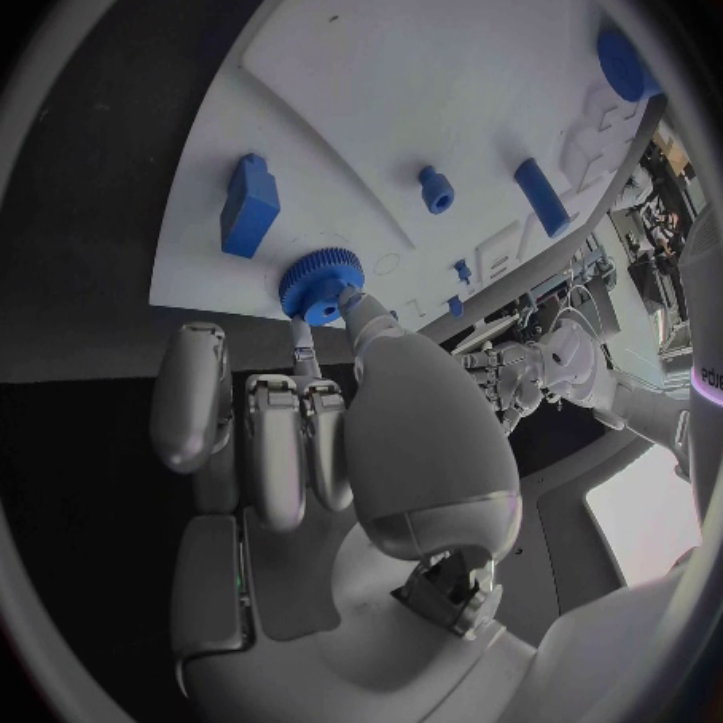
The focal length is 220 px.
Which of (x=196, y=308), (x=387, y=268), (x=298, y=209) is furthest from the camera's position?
(x=387, y=268)

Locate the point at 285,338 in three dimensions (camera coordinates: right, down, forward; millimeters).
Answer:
(-81, -20, 220)

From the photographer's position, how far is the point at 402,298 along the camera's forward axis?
23.1cm

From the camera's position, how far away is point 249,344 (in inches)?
7.67

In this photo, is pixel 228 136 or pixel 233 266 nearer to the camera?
pixel 228 136

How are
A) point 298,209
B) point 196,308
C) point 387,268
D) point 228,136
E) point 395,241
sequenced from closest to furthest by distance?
point 228,136 < point 298,209 < point 196,308 < point 395,241 < point 387,268

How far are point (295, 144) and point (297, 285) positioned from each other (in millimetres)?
68

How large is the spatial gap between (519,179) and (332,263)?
12.1 cm

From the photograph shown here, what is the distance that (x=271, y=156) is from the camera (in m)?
0.06

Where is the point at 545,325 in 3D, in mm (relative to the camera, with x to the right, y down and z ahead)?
(1284, -191, 1172)

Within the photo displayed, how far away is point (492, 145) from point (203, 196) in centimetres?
13.0

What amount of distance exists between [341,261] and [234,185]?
73 millimetres

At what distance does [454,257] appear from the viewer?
0.19 m

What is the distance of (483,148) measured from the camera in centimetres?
7.2

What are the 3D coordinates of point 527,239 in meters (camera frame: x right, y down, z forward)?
(0.197, -0.113, 0.193)

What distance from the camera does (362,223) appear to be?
0.371 ft

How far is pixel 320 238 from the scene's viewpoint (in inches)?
4.38

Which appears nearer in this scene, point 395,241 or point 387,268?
point 395,241

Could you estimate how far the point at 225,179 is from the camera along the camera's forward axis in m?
0.06

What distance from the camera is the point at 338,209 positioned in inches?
3.85

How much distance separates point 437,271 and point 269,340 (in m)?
0.18

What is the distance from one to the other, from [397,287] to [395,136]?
145mm

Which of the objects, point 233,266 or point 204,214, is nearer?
point 204,214
